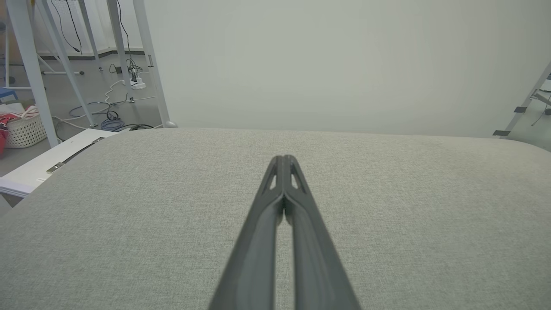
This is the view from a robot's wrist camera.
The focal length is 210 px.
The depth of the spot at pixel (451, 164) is 14.6 inches.
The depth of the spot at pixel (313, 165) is 13.5 inches.
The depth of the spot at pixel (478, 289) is 7.8 inches.
